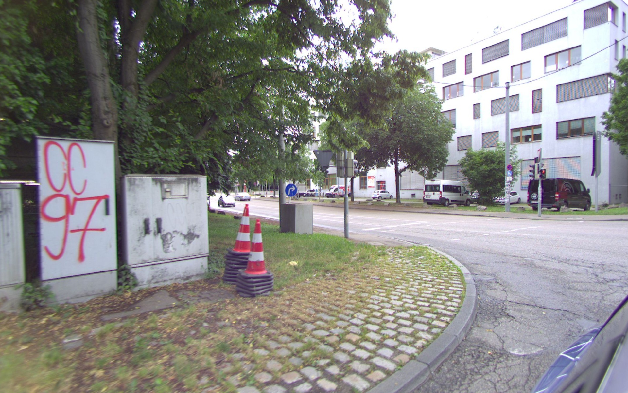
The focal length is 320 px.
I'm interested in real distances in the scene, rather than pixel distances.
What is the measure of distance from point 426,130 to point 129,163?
28.2 m

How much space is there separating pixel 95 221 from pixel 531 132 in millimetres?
45146

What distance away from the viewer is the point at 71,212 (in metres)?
4.03

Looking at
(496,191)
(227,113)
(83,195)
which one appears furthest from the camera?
(496,191)

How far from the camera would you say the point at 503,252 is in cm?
862

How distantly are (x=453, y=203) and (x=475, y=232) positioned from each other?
15841 millimetres

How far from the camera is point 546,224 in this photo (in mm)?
14821

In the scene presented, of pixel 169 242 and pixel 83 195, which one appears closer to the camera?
pixel 83 195

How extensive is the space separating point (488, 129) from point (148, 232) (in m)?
46.1

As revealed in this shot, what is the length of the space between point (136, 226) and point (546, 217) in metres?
21.8

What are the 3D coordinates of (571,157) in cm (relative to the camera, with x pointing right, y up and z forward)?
(2795, 365, 3468)

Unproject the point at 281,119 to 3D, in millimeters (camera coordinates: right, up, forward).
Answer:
(-676, 1690, 7796)

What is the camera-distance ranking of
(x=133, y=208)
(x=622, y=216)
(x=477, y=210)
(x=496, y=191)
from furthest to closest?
1. (x=496, y=191)
2. (x=477, y=210)
3. (x=622, y=216)
4. (x=133, y=208)

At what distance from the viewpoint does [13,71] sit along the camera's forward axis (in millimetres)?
3899

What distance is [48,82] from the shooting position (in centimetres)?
434

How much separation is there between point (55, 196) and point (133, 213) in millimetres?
876

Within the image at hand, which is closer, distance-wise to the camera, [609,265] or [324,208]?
[609,265]

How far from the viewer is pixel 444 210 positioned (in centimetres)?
2563

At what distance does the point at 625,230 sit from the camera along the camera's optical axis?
40.4 ft

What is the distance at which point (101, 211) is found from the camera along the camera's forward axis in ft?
13.9

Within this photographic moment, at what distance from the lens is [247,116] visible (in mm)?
7792

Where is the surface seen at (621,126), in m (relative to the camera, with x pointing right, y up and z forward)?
(25.87, 5.29, 26.95)

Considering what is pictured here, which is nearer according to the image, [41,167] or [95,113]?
[41,167]
